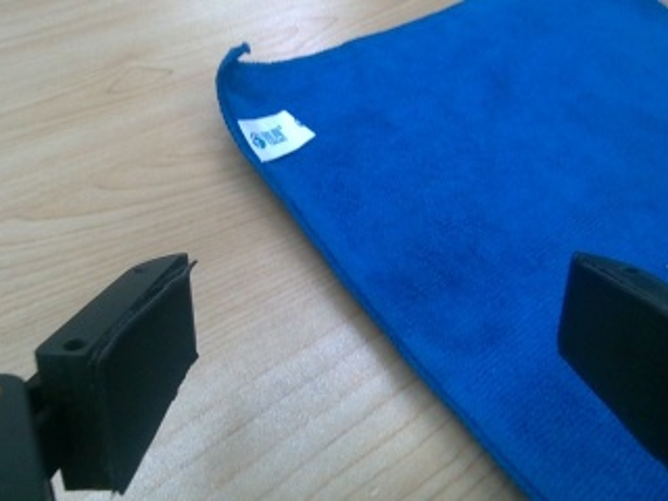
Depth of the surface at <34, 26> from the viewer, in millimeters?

About 227 mm from the camera.

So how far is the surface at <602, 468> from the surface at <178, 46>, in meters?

About 0.255 m, straight-line.

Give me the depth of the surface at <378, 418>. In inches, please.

5.8 in, roughly.

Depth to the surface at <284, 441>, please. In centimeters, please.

It's about 14.0 cm away.

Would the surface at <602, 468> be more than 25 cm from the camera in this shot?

No

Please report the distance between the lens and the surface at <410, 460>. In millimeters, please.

About 142 mm.

